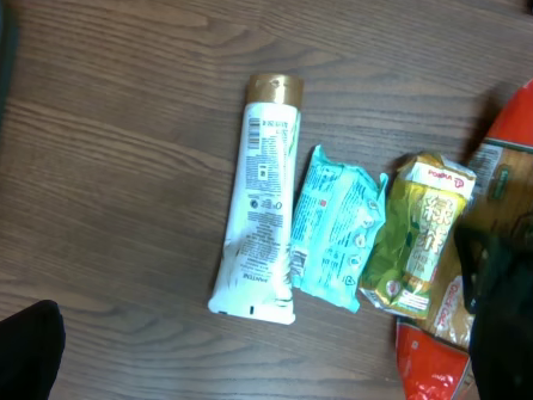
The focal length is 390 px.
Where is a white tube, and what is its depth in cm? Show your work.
Location: (252, 287)
Edges: (250, 318), (289, 76)
Span in the image = sqrt((289 - 250)^2 + (318 - 76)^2) = 245 px
Actual span ≈ 21.1 cm
Depth = focal length * actual span / span in the image = 390 * 21.1 / 245 = 33.6 cm
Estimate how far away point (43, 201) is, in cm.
36.4
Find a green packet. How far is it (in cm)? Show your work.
Location: (339, 216)
Edges: (315, 295), (354, 166)
Span in the image = sqrt((354 - 315)^2 + (295 - 166)^2) = 135 px
Actual span ≈ 12.0 cm
Depth = focal length * actual span / span in the image = 390 * 12.0 / 135 = 34.7 cm
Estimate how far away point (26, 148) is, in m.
0.364
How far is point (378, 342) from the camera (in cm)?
36.8
